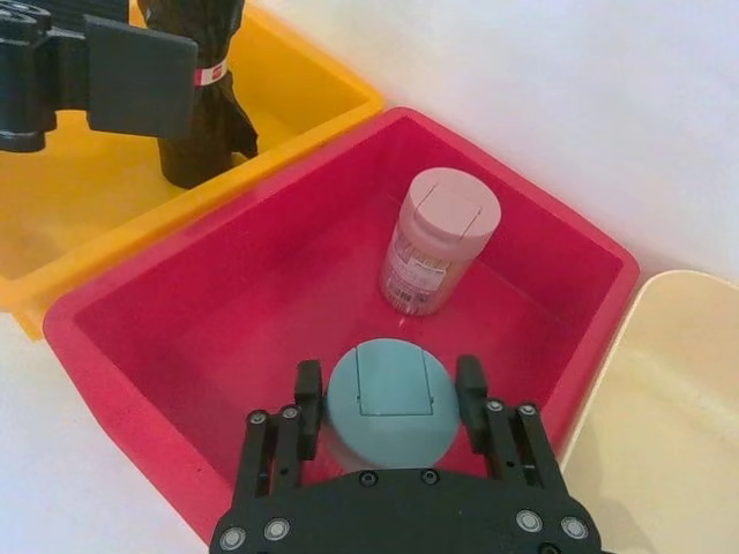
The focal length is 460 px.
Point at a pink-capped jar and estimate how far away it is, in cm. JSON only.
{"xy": [450, 210], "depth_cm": 22.6}
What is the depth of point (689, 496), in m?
0.255
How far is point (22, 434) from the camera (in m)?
0.206
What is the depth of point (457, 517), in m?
0.100
